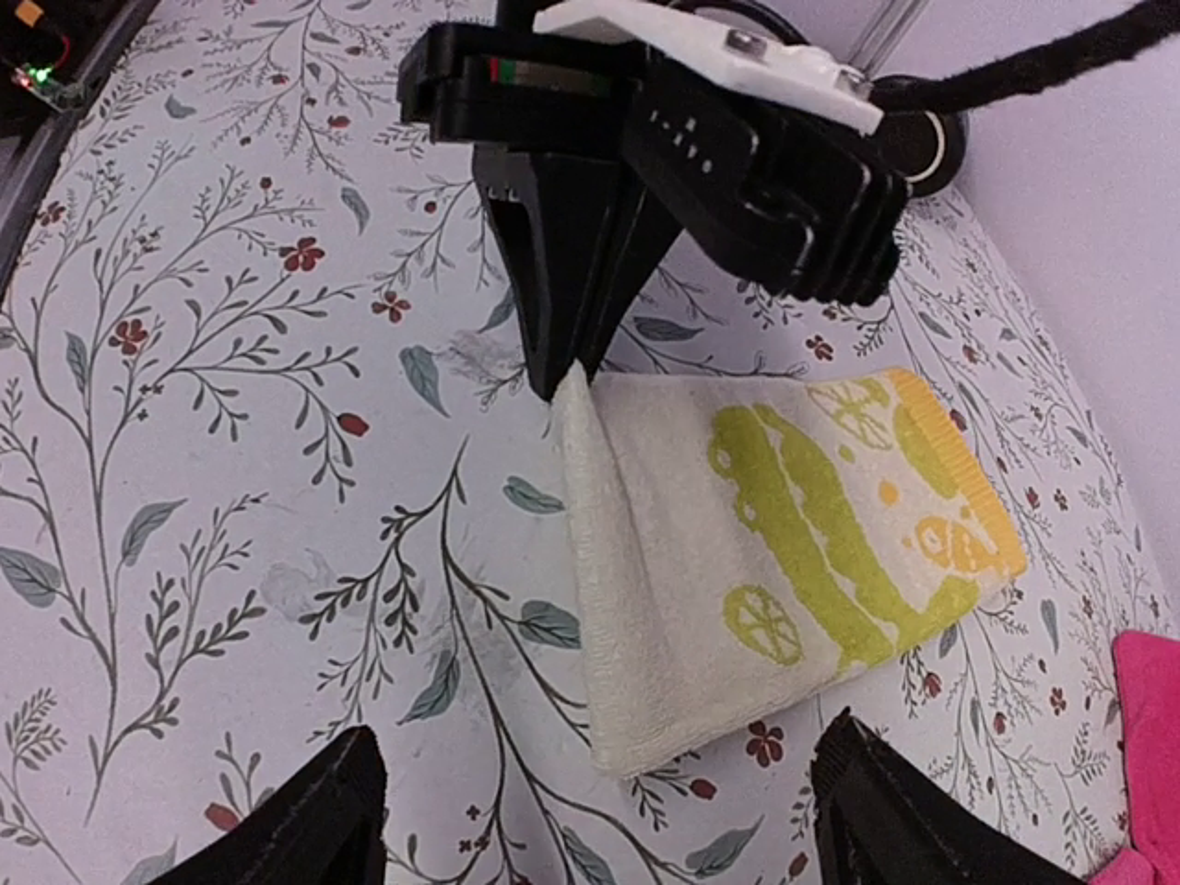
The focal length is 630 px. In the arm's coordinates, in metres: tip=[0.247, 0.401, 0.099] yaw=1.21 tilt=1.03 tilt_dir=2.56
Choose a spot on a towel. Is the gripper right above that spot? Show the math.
Towel: at (777, 533)
Spot straight below the gripper: (498, 770)
Offset right in the picture ≈ 0.101 m
Offset up in the picture ≈ 0.083 m
Picture right, in the arm's axes = (cos(yaw), sin(yaw)) = (cos(1.21), sin(1.21)) = (0.353, 0.936)
Picture up, in the arm's axes = (-sin(yaw), cos(yaw)) = (-0.936, 0.353)
Move = offset right × picture right + offset up × picture up = 0.101 × (0.353, 0.936) + 0.083 × (-0.936, 0.353) = (-0.042, 0.124) m
Goal = tip + move = (0.247, 0.401) + (-0.042, 0.124) = (0.205, 0.525) m
Distance to move = √((-0.042)² + 0.124²) = 0.131 m
Lined up (within 0.02 m)? 0.131 ≥ 0.02, so no
